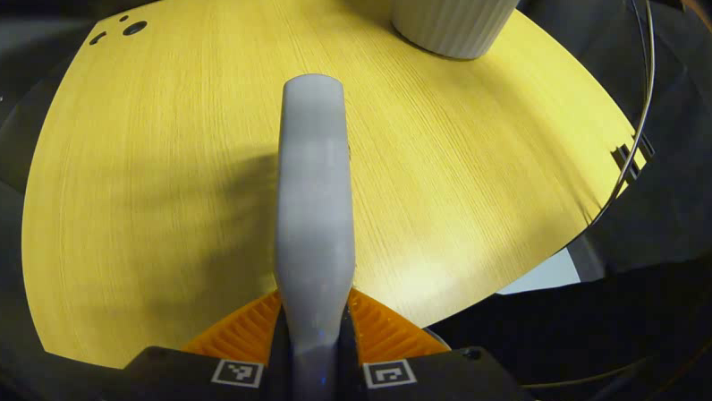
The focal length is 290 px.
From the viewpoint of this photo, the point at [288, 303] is 0.109 m away.
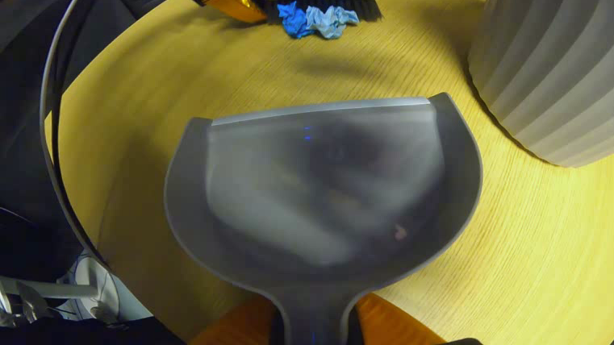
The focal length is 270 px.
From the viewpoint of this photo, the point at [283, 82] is 0.226 m away.
